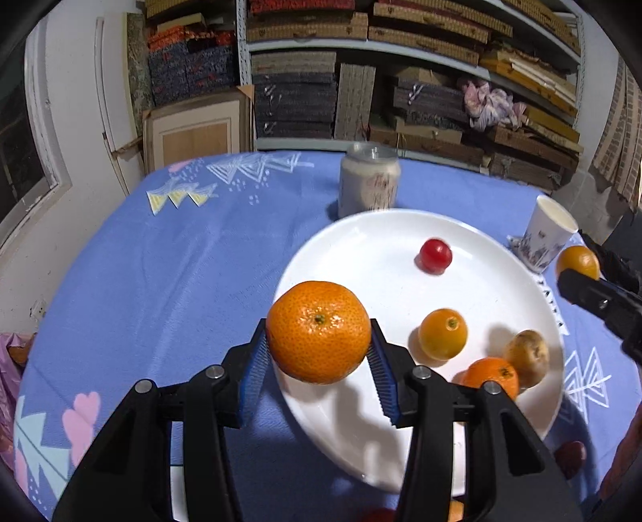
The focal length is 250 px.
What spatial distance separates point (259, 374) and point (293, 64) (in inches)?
48.09

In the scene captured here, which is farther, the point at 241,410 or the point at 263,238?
the point at 263,238

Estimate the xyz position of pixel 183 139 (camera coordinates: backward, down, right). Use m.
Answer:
(-0.985, -0.623, -0.664)

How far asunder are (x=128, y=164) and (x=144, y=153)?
10.7cm

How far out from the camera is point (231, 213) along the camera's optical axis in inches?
11.79

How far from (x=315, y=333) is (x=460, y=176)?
441 mm

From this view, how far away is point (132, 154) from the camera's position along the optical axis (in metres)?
0.98

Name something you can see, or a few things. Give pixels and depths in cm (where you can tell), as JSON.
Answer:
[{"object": "small orange fruit", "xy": [443, 333], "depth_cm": 14.3}, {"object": "blue patterned tablecloth", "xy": [161, 261], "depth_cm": 23.9}, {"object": "tan fruit", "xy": [527, 357]}, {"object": "bright orange mandarin", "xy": [319, 331], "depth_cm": 9.1}, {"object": "white plate", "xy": [361, 233], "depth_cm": 23.3}, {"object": "pale drink can", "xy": [369, 185], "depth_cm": 23.0}]

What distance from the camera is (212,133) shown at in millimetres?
976

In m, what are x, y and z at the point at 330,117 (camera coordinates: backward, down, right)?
(-1.034, -0.702, 0.062)

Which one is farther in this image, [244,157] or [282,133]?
[282,133]

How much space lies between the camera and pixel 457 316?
0.15 meters

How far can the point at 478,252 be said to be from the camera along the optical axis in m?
0.23

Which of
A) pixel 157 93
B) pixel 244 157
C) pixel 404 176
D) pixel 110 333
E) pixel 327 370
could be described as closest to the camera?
pixel 327 370

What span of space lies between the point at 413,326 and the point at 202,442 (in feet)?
0.58

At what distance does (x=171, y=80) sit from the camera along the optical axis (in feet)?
2.92

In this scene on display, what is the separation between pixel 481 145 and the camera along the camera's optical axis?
0.97 meters

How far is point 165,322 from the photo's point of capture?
18.8 centimetres
